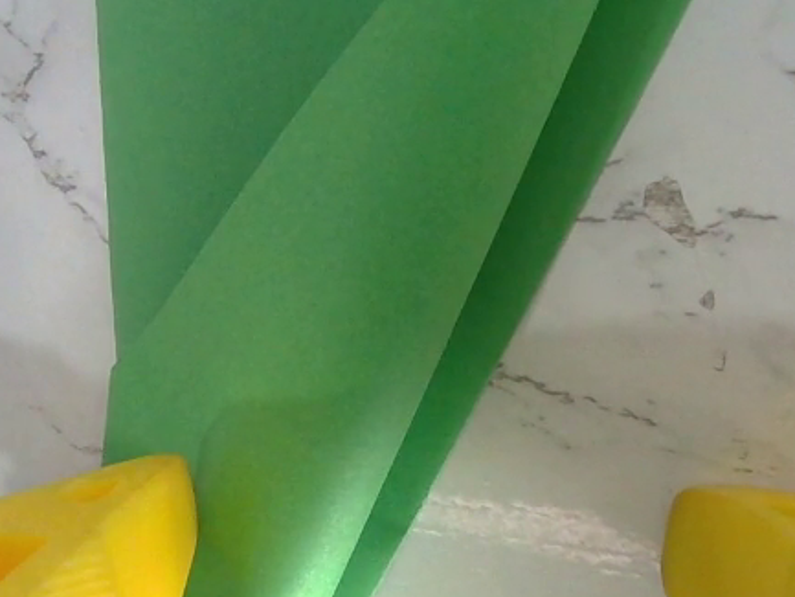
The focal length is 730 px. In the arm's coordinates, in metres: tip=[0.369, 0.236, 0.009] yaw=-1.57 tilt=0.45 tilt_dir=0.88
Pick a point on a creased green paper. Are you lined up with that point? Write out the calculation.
Creased green paper: pixel (368, 94)
Spot straight below the gripper: (463, 476)
Error right in the picture ≈ -0.005 m
Error up in the picture ≈ 0.051 m
Picture right, in the arm's axes = (cos(yaw), sin(yaw)) = (cos(-1.57), sin(-1.57)) = (0.001, -1.000)
Picture up, in the arm's axes = (-sin(yaw), cos(yaw)) = (1.000, 0.001)
Move = error right · picture right + error up · picture up = -0.005 · (0.001, -1.000) + 0.051 · (1.000, 0.001) = (0.051, 0.005) m
New position = tip + move = (0.369, 0.236) + (0.051, 0.005) = (0.420, 0.241) m
Distance to move = √(0.051² + 0.005²) = 0.051 m
Lined up (within 0.02 m)? 0.051 ≥ 0.02, so no
